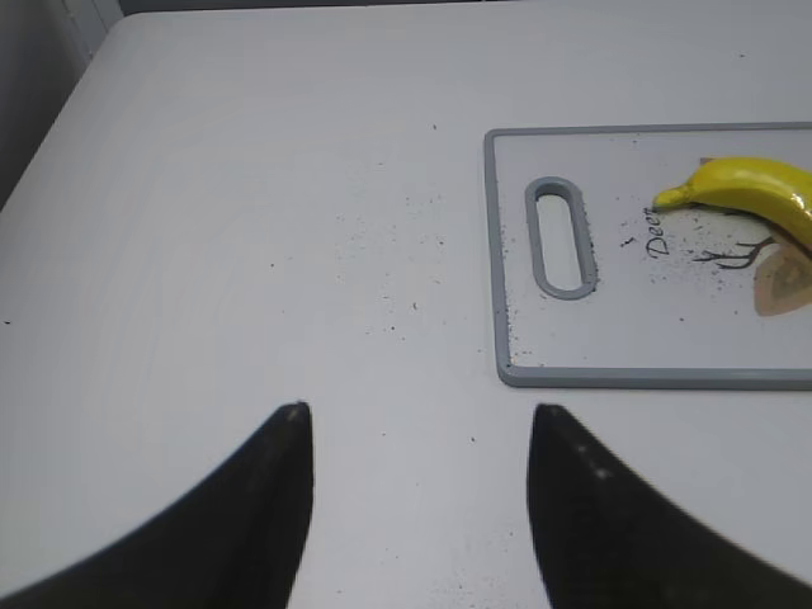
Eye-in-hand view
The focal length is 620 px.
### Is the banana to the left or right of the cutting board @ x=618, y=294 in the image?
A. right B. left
A. right

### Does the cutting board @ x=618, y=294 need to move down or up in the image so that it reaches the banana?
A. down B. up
B. up

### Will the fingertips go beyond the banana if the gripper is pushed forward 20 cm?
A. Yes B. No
B. No

